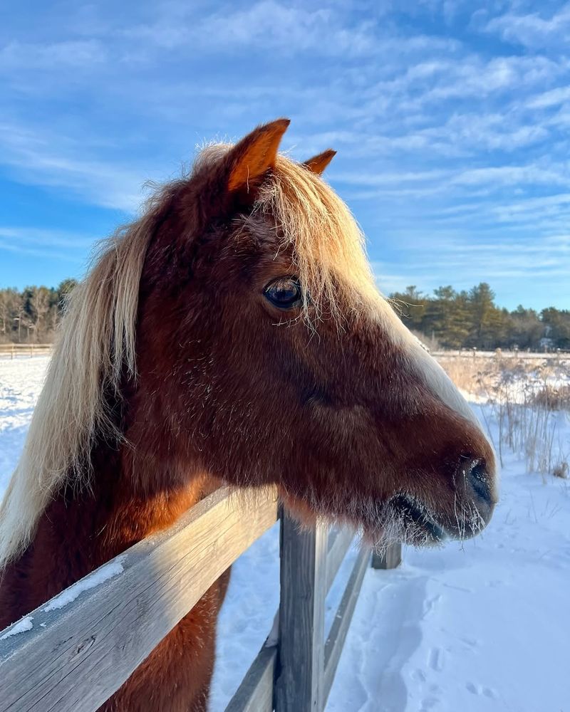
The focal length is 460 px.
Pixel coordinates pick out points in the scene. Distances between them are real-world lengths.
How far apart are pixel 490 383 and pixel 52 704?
46.5 ft

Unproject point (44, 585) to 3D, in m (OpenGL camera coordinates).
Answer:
(-0.77, -0.73, -1.47)

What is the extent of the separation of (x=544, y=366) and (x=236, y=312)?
11945 millimetres

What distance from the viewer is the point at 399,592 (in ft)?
14.1

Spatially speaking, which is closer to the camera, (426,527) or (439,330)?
(426,527)

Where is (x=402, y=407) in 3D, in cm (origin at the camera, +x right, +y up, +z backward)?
(34, -15, -133)

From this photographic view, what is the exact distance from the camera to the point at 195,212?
149cm

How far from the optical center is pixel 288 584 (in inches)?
96.0

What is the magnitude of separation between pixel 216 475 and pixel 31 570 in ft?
2.27

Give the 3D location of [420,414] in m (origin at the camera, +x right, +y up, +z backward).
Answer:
(0.39, -0.17, -1.32)

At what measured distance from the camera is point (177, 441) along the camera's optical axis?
58.6 inches

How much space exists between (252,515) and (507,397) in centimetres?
783

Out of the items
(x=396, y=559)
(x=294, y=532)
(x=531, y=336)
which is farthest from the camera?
(x=531, y=336)

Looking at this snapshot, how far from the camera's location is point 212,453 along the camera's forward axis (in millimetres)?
1480

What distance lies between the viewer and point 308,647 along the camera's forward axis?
2432mm

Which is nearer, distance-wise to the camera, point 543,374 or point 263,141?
point 263,141

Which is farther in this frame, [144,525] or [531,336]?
[531,336]

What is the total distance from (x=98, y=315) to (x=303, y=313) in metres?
0.68

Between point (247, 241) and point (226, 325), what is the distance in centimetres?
28

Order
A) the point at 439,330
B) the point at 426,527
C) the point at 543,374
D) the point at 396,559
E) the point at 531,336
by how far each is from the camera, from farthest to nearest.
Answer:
1. the point at 531,336
2. the point at 439,330
3. the point at 543,374
4. the point at 396,559
5. the point at 426,527

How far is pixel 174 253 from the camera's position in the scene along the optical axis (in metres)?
1.51

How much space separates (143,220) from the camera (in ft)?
5.30

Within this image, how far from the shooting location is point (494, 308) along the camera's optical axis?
147 ft
